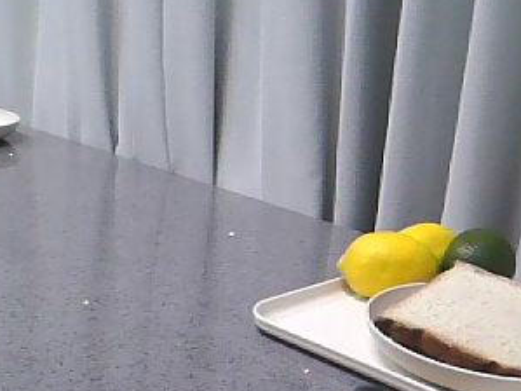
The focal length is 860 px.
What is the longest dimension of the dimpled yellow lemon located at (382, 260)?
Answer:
About 3.1 in.
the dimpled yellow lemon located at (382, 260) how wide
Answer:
About 1.9 in.
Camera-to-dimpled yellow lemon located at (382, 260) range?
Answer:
About 29.8 in.
